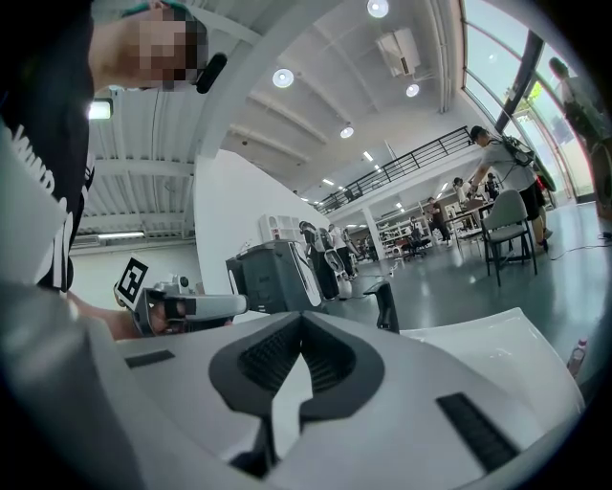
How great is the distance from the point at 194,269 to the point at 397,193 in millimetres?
7484

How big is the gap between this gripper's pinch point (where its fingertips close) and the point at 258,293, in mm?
1398

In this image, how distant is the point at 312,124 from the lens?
16.730 feet

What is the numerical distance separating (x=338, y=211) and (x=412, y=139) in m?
4.49

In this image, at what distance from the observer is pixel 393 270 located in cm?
300.5

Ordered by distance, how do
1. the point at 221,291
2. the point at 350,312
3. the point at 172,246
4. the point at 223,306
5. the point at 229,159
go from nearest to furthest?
the point at 223,306
the point at 221,291
the point at 350,312
the point at 229,159
the point at 172,246

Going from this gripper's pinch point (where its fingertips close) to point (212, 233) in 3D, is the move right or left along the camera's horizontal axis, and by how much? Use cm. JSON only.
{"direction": "left", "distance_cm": 98.9}

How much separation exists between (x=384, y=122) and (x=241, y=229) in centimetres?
702.9

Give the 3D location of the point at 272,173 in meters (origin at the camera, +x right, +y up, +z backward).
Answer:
(-1.782, 3.642, -7.123)

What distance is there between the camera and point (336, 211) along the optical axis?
21.538 feet

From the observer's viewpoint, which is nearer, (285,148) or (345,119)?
(345,119)

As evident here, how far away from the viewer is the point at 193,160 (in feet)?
5.44

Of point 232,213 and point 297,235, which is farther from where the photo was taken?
point 297,235

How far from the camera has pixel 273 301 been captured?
1.26 m

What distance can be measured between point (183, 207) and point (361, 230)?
719.3 centimetres

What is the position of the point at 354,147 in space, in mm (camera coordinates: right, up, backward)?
(2325, 4538, -6019)

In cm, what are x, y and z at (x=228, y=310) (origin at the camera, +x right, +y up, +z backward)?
(-9.6, -8.4, -15.7)

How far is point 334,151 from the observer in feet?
20.95

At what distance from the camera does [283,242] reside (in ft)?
4.82

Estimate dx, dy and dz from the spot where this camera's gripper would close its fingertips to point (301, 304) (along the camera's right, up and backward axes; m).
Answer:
(-0.033, -0.559, -1.247)

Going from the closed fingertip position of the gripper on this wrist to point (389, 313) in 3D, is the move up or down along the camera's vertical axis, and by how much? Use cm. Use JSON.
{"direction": "down", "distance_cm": 10.5}

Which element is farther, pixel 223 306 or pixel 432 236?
pixel 432 236

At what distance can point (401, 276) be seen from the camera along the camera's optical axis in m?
2.44

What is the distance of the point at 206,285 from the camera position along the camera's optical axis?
1254 mm

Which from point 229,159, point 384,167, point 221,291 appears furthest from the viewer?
point 384,167

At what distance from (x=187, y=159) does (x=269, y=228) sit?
1.81m

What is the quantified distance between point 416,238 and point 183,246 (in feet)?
22.57
